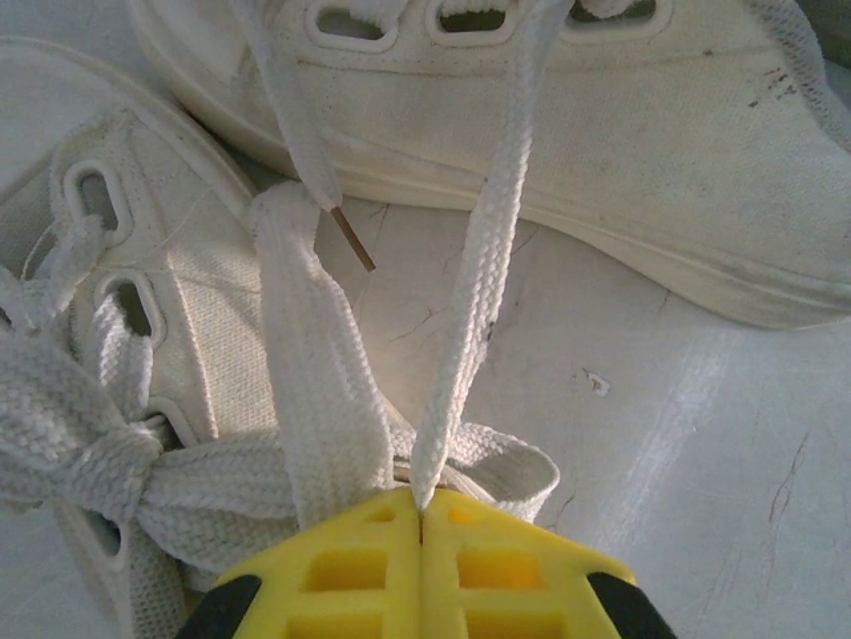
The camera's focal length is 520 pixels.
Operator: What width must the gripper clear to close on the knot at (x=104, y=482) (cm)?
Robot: about 1.0 cm
